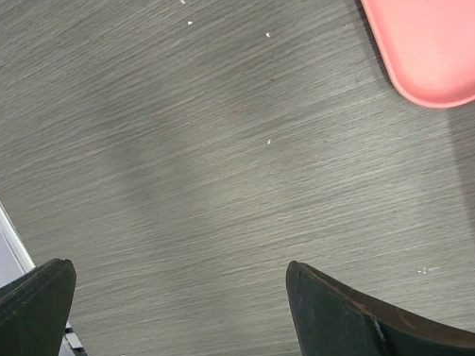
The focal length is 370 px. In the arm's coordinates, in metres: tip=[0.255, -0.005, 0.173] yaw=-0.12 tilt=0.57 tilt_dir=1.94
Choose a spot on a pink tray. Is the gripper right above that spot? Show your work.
Pink tray: pixel (431, 34)
Where the gripper would land: (239, 171)
Gap right in the picture ~ 0.112 m
Gap up in the picture ~ 0.096 m
Picture right, in the arm's axes = (cos(yaw), sin(yaw)) = (cos(-0.12), sin(-0.12)) = (0.993, -0.120)
Picture up, in the arm's axes = (-sin(yaw), cos(yaw)) = (0.120, 0.993)
Move = gap right * picture right + gap up * picture up = 0.112 * (0.993, -0.120) + 0.096 * (0.120, 0.993) = (0.123, 0.082) m
Target = tip + move = (0.255, -0.005) + (0.123, 0.082) = (0.378, 0.077) m
Length of the move = sqrt(0.123**2 + 0.082**2) = 0.148 m
Lined up (within 0.02 m)? 0.148 >= 0.02, so no
